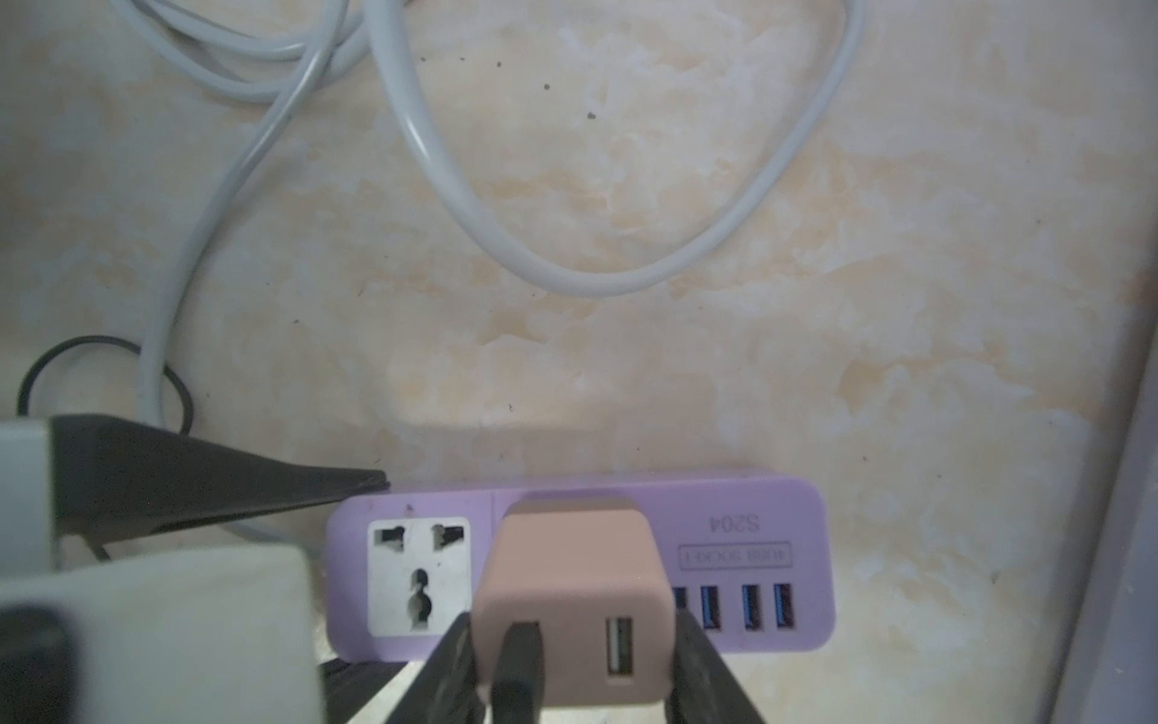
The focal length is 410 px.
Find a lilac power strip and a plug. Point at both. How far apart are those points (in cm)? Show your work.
Lilac power strip: at (737, 523), depth ≈ 12.1 cm
Plug: at (573, 571), depth ≈ 8.4 cm
Offset in the image plane ≈ 4.9 cm
Depth offset = 12.1 - 8.4 = 3.7 cm
Distance = sqrt(offset in the image plane^2 + depth offset^2) = sqrt(4.9^2 + 3.7^2) = 6.1 cm
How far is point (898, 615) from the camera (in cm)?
15.0
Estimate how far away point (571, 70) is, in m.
0.169
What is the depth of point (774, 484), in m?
0.121
